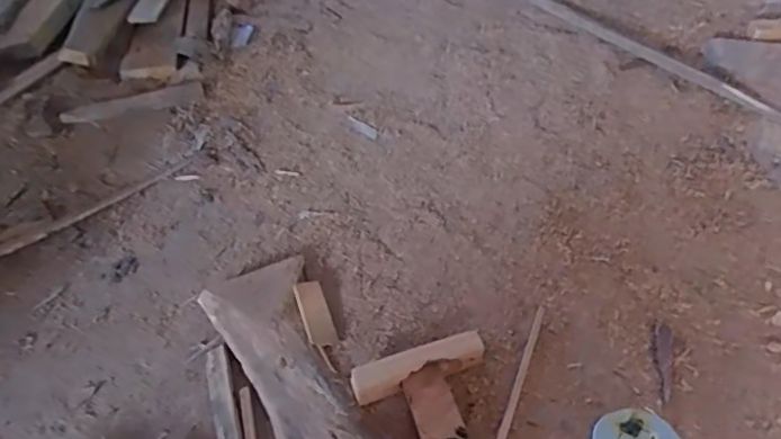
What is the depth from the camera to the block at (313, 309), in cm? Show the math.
Opposite edges: (304, 282), (326, 345)
Physical size across the line of sight ≈ 10.7 cm
Apparent size = √((326 − 304)² + (345 − 282)²) = 67 px
Focal length ≈ 640 px
Depth = focal length × physical size / apparent size = 640 × 10.7 / 67 = 102.2 cm
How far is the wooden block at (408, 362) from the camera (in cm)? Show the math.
Opposite edges: (352, 388), (482, 342)
Physical size across the line of sight ≈ 19.9 cm
Apparent size = √((482 − 352)² + (388 − 342)²) = 138 px
Depth = focal length × physical size / apparent size = 640 × 19.9 / 138 = 92.3 cm
